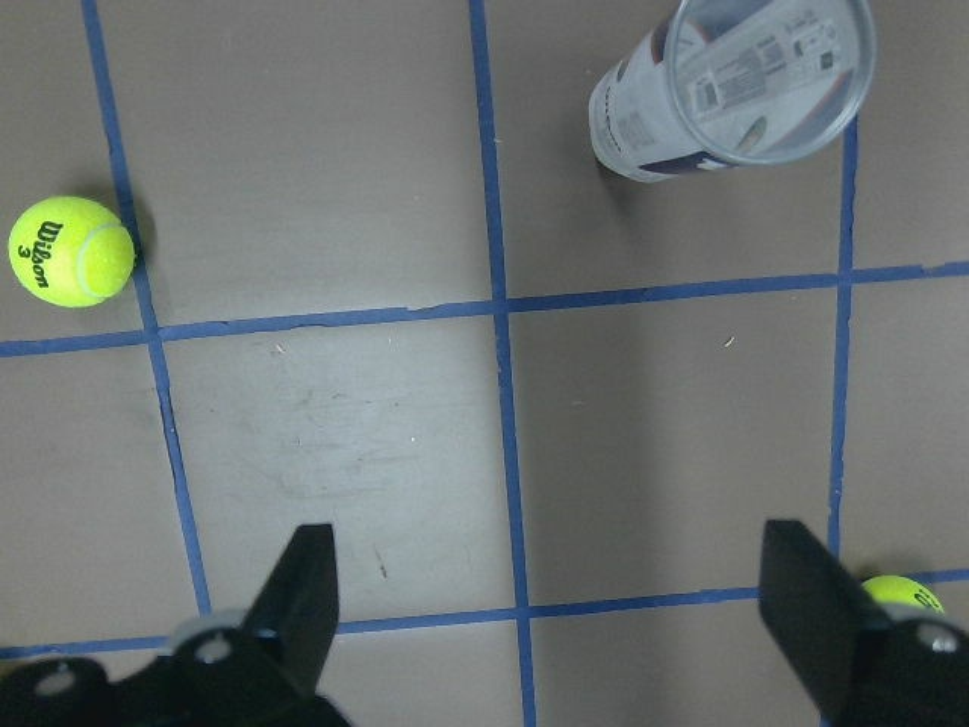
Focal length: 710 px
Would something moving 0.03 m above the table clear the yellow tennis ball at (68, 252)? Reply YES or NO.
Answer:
NO
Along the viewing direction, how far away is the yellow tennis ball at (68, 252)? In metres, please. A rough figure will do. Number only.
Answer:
0.41
